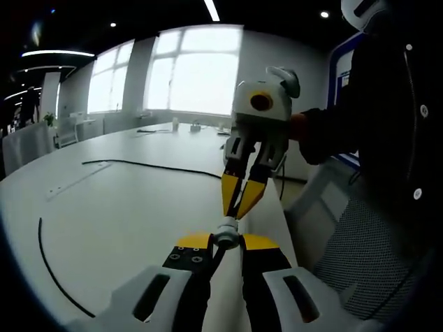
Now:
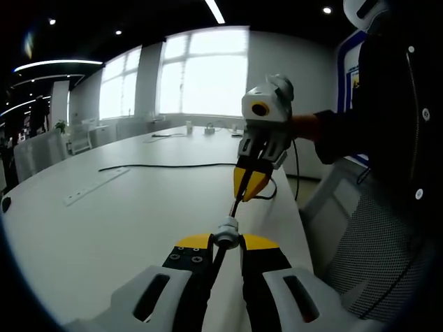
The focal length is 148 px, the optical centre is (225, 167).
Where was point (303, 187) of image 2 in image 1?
[288, 188]
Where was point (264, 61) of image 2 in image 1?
[255, 61]
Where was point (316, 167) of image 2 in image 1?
[300, 167]
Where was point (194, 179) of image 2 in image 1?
[178, 176]
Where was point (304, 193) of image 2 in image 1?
[289, 194]
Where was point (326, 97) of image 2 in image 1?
[316, 101]
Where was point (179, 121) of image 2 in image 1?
[166, 117]
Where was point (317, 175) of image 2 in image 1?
[301, 175]
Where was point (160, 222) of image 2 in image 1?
[141, 220]
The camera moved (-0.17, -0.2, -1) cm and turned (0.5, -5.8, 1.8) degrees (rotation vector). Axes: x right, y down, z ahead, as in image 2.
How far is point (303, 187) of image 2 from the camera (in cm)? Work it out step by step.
Match in image 1: (288, 188)
Lens distortion: too large to triangulate
Depth by eye ≈ 220.5 cm
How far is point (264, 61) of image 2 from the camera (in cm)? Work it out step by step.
Match in image 1: (255, 61)
Lens distortion: too large to triangulate
Depth by eye ≈ 191.2 cm
